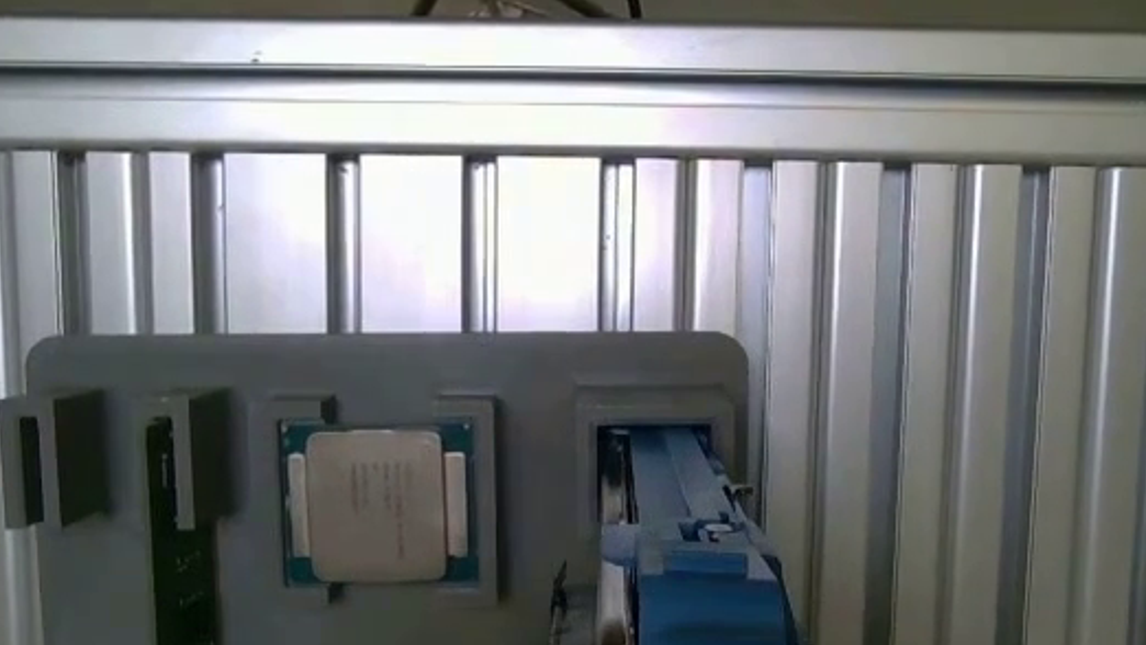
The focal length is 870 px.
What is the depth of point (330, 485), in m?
0.229
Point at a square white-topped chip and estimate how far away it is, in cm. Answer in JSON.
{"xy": [374, 483], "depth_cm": 23.0}
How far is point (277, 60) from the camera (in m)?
0.242
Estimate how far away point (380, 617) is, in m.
0.246
